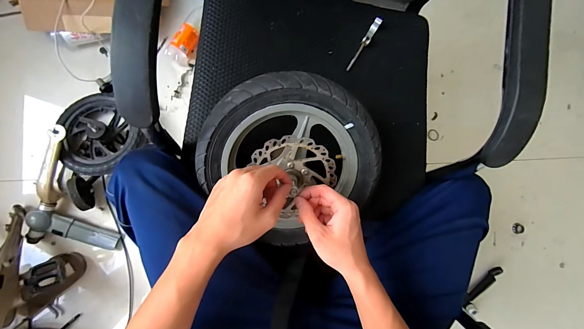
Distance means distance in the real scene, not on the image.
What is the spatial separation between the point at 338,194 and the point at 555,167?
46.98 inches

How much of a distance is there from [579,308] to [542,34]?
4.128 feet

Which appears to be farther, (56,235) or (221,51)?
(56,235)

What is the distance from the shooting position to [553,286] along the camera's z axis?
1.046m

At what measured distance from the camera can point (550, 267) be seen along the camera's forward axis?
1.058m

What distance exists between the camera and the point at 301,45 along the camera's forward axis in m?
0.532

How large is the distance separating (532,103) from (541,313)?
3.708 ft

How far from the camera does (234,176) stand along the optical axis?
1.044 ft

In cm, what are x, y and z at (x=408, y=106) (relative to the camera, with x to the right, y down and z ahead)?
(23.3, -11.6, 54.5)

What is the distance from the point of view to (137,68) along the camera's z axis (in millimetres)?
300

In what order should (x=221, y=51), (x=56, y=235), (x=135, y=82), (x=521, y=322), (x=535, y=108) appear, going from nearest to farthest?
(x=135, y=82) → (x=535, y=108) → (x=221, y=51) → (x=56, y=235) → (x=521, y=322)

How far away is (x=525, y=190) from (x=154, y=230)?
132.1cm

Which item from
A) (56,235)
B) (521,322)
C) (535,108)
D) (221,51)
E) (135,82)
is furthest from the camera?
(521,322)

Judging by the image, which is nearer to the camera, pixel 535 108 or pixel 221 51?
pixel 535 108

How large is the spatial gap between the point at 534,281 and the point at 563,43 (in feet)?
3.104

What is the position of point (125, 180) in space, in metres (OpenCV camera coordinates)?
(-0.247, 0.023, 0.401)

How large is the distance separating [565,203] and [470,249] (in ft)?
3.294

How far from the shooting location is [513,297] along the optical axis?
1031 mm

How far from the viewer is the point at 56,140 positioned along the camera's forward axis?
773 millimetres

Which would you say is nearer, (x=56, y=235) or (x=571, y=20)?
(x=56, y=235)

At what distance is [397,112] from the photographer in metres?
0.541

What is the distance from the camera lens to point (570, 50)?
1.089m

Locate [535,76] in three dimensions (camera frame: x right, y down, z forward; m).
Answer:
(0.317, -0.114, 0.355)
